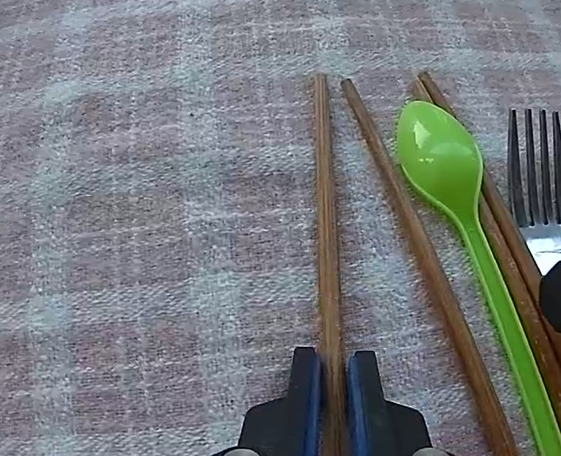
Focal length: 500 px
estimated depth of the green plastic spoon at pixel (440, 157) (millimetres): 143
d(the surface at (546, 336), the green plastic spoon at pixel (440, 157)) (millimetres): 63
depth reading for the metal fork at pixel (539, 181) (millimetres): 149
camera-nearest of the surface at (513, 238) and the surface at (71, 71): surface at (513, 238)
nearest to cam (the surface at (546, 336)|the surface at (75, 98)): surface at (546, 336)
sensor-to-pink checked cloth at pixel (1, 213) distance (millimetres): 140
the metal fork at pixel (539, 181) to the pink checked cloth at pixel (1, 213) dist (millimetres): 176
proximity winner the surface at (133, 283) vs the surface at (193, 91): surface at (133, 283)
